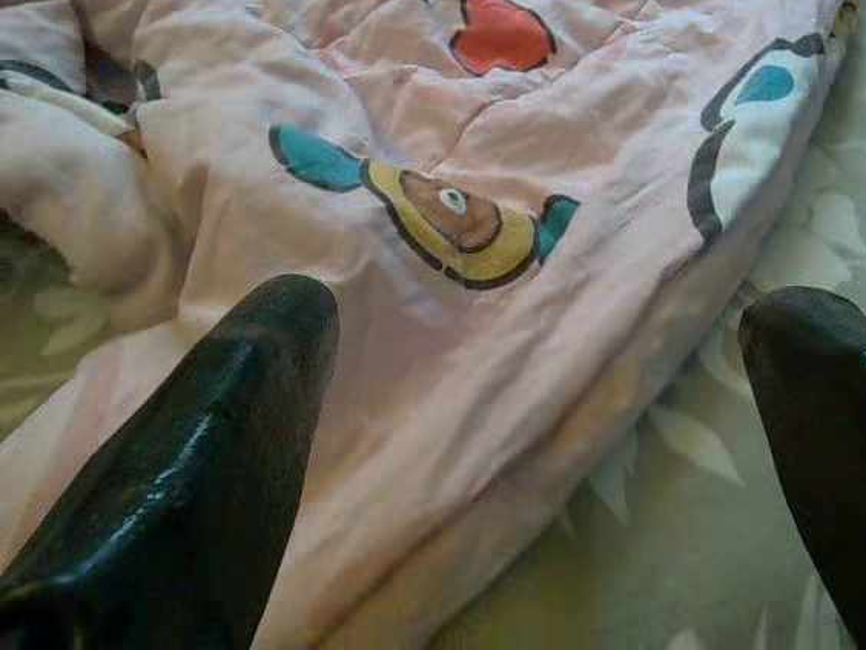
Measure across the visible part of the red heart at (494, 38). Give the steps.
Real span ~ 5.7 cm
Opposite edges: (465, 22), (542, 64)
Span in the image = sqrt((542 - 465)**2 + (64 - 22)**2) = 88 px
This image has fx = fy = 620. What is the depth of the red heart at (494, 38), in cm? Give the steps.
Depth = focal length * real span / span in the image = 620 * 5.7 / 88 = 40.2 cm
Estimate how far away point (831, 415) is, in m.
0.08
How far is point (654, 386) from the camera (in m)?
0.23
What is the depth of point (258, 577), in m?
0.07
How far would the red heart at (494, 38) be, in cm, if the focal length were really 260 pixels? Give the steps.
Depth = focal length * real span / span in the image = 260 * 5.7 / 88 = 16.8 cm
